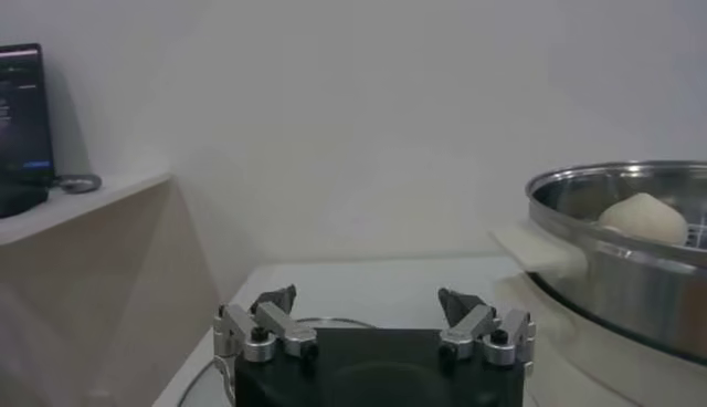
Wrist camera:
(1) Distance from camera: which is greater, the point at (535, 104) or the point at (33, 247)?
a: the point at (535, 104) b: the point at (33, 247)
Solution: b
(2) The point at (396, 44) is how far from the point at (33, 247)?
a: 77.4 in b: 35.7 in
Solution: b
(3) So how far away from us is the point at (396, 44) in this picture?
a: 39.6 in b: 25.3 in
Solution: b
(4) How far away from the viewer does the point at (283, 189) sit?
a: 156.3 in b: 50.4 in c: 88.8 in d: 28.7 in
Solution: d
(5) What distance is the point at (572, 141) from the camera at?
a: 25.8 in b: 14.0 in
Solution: a
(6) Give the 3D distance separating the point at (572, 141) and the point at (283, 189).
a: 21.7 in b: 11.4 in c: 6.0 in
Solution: a
